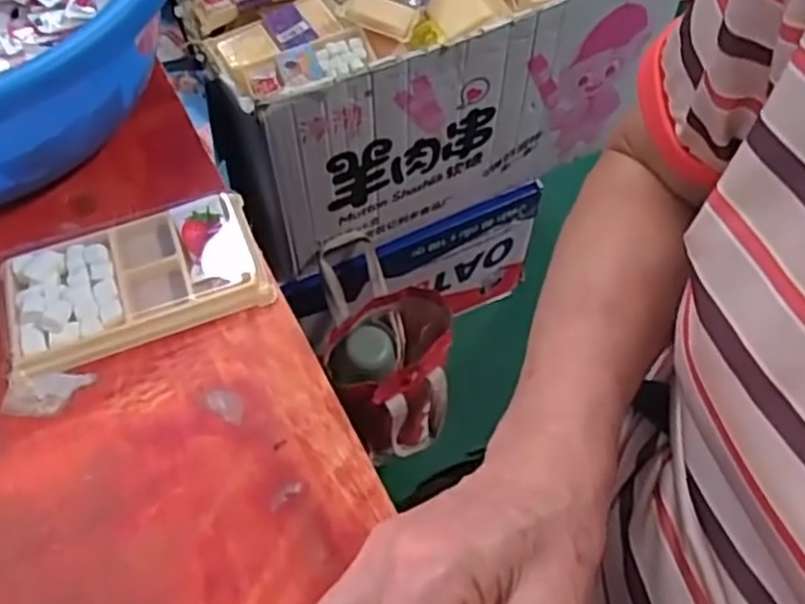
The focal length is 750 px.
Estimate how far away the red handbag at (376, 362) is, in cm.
93.2
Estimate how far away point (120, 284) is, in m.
0.399
